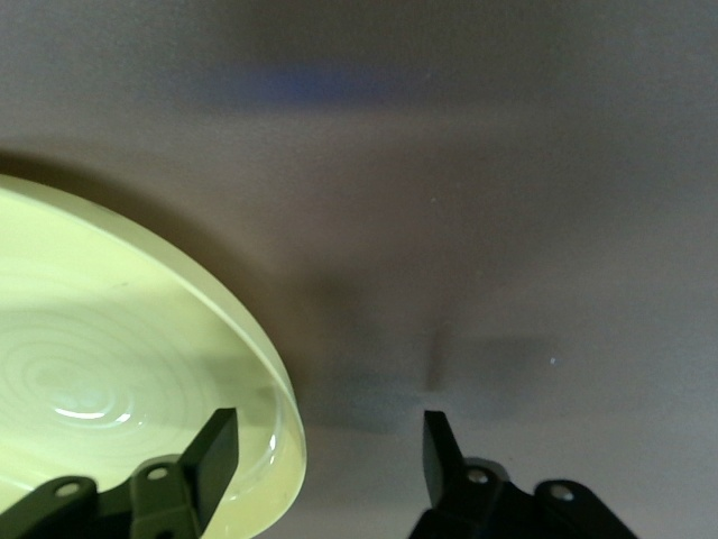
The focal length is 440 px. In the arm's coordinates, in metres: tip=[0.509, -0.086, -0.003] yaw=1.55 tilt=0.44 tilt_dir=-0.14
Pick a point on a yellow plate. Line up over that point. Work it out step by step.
Yellow plate: at (126, 343)
Spot straight below the gripper: (333, 424)
Gap right in the picture: about -0.068 m
Gap up in the picture: about 0.041 m
Picture right, in the arm's axes = (cos(yaw), sin(yaw)) = (cos(1.55), sin(1.55)) = (0.021, 1.000)
Picture up, in the arm's axes = (-sin(yaw), cos(yaw)) = (-1.000, 0.021)
Move = gap right * picture right + gap up * picture up = -0.068 * (0.021, 1.000) + 0.041 * (-1.000, 0.021) = (-0.042, -0.067) m
New position = tip + move = (0.509, -0.086) + (-0.042, -0.067) = (0.467, -0.153) m
Distance to move = sqrt((-0.042)^2 + (-0.067)^2) = 0.079 m
Already lined up (within 0.02 m)? 0.079 >= 0.02, so no
